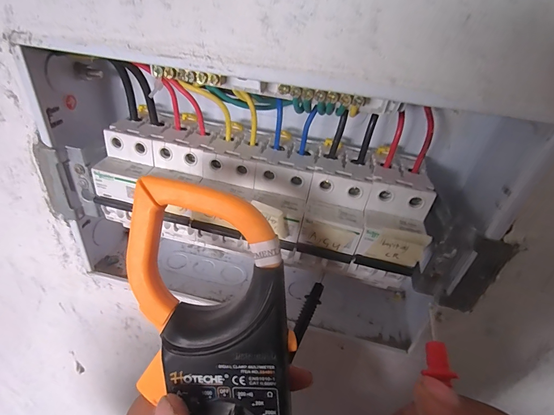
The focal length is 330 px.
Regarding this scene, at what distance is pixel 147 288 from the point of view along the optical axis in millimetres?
168

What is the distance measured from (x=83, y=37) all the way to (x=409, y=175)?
20.1 centimetres

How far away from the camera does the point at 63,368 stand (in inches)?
15.50

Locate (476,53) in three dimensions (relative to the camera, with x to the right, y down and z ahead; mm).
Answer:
(81, -62, 149)

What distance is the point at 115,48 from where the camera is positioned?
17.1 cm

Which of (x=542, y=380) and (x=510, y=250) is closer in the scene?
(x=510, y=250)

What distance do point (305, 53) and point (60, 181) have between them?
189 millimetres

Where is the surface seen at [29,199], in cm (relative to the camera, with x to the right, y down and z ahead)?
(-19.5, -0.6, 24.4)

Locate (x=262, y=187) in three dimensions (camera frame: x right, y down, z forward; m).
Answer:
(-0.011, -0.012, 0.218)

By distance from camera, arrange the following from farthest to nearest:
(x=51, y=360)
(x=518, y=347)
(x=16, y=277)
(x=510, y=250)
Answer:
(x=51, y=360)
(x=16, y=277)
(x=518, y=347)
(x=510, y=250)

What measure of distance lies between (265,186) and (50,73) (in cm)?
15.7

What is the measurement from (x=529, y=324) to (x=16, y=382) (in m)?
0.618

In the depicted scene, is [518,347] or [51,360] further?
[51,360]

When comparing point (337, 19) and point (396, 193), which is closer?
point (337, 19)

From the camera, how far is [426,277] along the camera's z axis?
0.220 meters

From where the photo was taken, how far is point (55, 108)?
217 millimetres

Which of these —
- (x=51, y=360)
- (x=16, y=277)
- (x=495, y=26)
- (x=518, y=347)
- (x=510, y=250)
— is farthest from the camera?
(x=51, y=360)

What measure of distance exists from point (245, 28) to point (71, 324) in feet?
1.135

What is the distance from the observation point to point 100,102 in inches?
10.28

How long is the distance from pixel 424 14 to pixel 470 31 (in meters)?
0.019

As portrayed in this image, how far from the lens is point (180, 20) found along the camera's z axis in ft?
0.528

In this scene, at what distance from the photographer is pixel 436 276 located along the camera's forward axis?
0.715 ft

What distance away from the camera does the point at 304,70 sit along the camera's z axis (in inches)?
6.35
